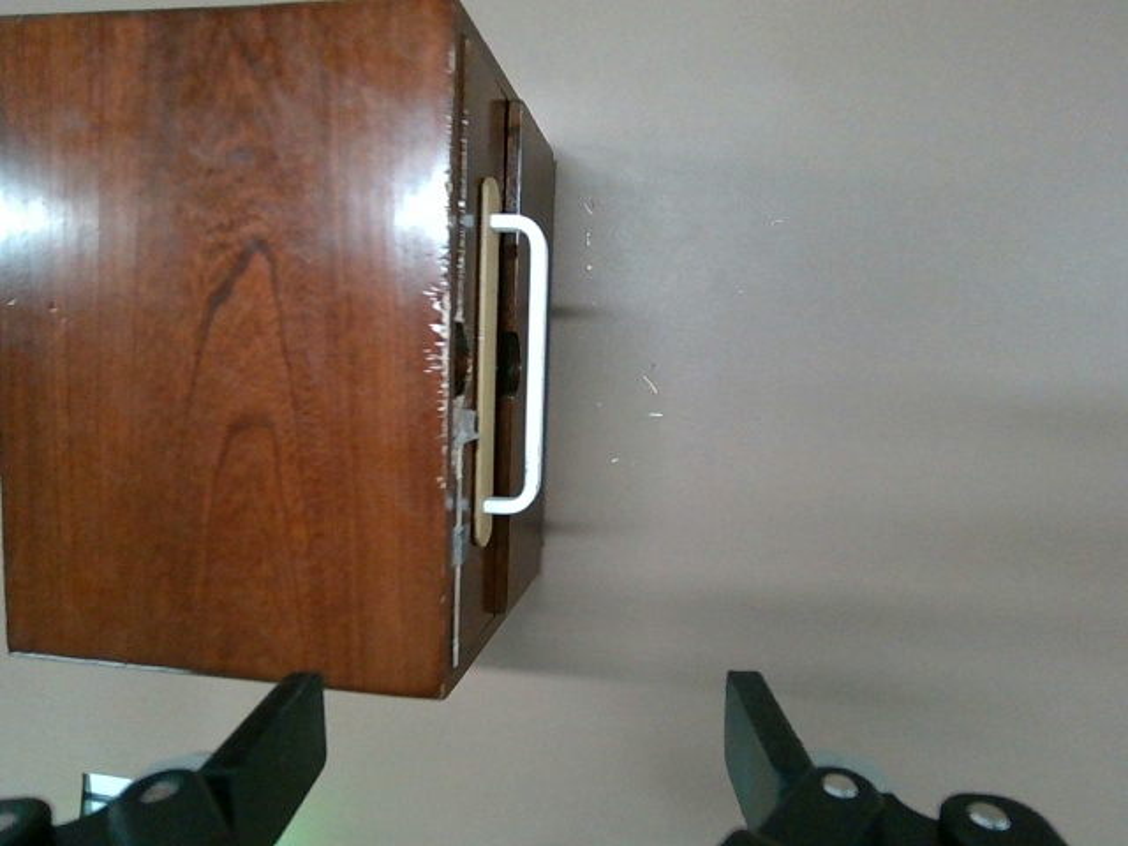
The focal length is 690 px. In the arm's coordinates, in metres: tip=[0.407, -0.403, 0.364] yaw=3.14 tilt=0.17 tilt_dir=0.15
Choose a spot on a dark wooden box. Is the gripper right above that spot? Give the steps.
Dark wooden box: pixel (231, 337)
Going straight down, the gripper lands at: (635, 456)
Offset right in the picture ≈ -0.189 m
Offset up in the picture ≈ 0.093 m
Picture right, in the arm's axes = (cos(yaw), sin(yaw)) = (cos(3.14), sin(3.14)) = (-1.000, 0.002)
Picture up, in the arm's axes = (-sin(yaw), cos(yaw)) = (-0.002, -1.000)
Move = offset right · picture right + offset up · picture up = -0.189 · (-1.000, 0.002) + 0.093 · (-0.002, -1.000) = (0.189, -0.093) m
Target = tip + move = (0.407, -0.403) + (0.189, -0.093) = (0.596, -0.496) m
Distance to move = √(0.189² + (-0.093)²) = 0.211 m
Lined up (within 0.02 m)? 0.211 ≥ 0.02, so no
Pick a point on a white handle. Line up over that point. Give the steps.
White handle: pixel (531, 362)
Going straight down, the gripper lands at: (635, 456)
Offset right in the picture ≈ -0.045 m
Offset up in the picture ≈ 0.076 m
Picture right, in the arm's axes = (cos(yaw), sin(yaw)) = (cos(3.14), sin(3.14)) = (-1.000, 0.002)
Picture up, in the arm's axes = (-sin(yaw), cos(yaw)) = (-0.002, -1.000)
Move = offset right · picture right + offset up · picture up = -0.045 · (-1.000, 0.002) + 0.076 · (-0.002, -1.000) = (0.045, -0.076) m
Target = tip + move = (0.407, -0.403) + (0.045, -0.076) = (0.452, -0.479) m
Distance to move = √(0.045² + (-0.076)²) = 0.088 m
Lined up to begin with (within 0.02 m)? 0.088 ≥ 0.02, so no
